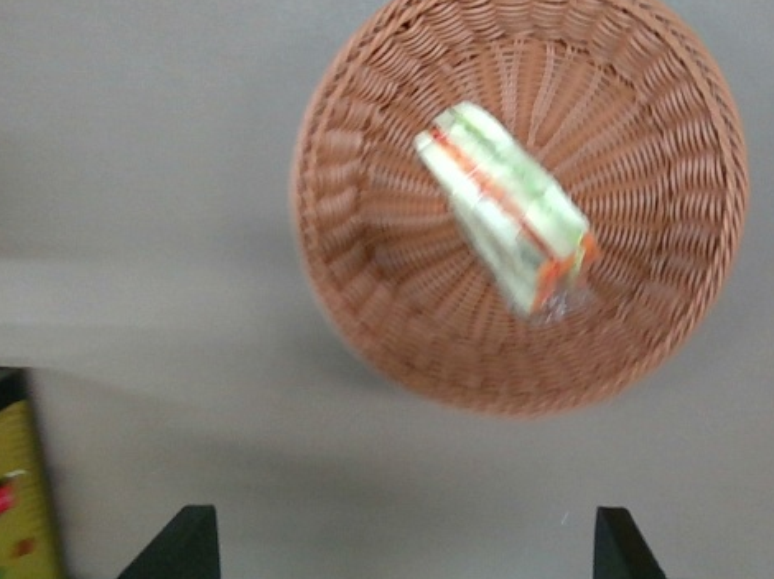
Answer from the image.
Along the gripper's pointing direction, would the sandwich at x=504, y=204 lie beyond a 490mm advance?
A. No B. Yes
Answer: A. No
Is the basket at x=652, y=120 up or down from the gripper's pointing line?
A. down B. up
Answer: B. up
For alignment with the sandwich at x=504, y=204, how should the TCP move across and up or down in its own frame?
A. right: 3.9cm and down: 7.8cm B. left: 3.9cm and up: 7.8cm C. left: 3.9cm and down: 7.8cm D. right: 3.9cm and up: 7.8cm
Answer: D. right: 3.9cm and up: 7.8cm
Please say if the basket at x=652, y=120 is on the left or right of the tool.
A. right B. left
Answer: A. right
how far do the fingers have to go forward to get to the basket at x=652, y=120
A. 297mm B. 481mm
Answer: A. 297mm
